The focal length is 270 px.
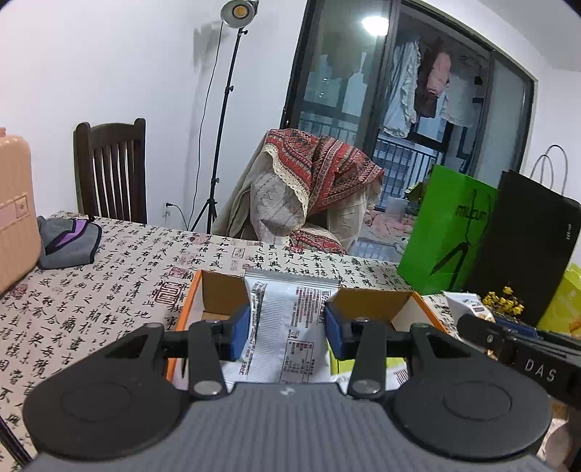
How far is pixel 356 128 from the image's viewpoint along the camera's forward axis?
189.3cm

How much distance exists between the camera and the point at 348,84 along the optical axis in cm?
173.6

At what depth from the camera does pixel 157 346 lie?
0.079 metres

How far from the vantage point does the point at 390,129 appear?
228.1 centimetres

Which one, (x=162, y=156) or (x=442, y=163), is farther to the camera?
(x=442, y=163)

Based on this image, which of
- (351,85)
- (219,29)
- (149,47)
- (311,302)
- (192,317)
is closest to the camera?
(311,302)

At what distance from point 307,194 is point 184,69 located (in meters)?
1.041

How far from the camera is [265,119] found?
5.378 feet

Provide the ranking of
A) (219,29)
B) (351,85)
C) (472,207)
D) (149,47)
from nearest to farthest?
(472,207)
(149,47)
(219,29)
(351,85)

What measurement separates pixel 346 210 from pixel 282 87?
1016mm

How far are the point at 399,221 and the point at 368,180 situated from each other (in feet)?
8.705

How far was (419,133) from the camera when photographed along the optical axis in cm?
332.6

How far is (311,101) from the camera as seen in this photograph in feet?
5.882

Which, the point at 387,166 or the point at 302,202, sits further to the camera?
the point at 387,166

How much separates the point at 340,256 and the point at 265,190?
53.4 cm

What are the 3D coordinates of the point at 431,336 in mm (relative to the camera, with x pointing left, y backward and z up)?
(-52, -86, -35)

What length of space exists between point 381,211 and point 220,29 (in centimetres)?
301.9

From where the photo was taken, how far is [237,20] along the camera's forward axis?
3.601 feet

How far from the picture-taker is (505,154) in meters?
1.900

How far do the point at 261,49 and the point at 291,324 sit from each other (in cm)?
178.6

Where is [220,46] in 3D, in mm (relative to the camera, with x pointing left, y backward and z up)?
(403, -1277, 1164)

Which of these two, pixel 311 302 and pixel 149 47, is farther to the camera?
pixel 149 47

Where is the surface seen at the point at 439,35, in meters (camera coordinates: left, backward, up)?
(-1.473, -1.743, 2.006)
